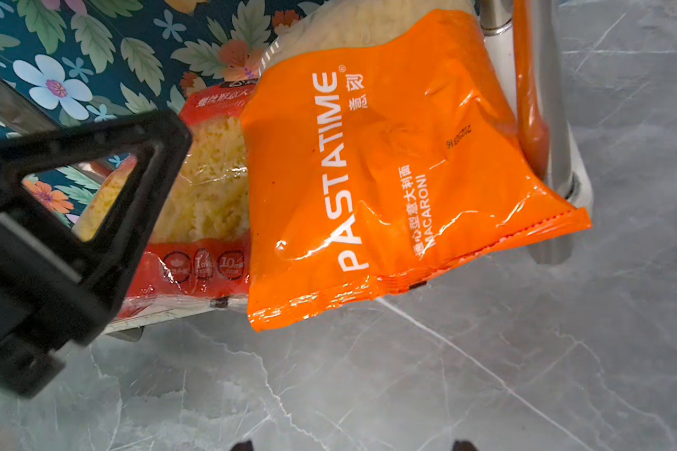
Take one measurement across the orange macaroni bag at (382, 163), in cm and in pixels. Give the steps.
Actual span: about 15.4 cm
Opposite edges: (342, 48), (423, 280)
Apparent span = sqrt((423 - 342)^2 + (280 - 48)^2) = 246 px
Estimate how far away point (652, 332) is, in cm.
19.9
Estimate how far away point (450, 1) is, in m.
0.23
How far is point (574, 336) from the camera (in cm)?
21.7
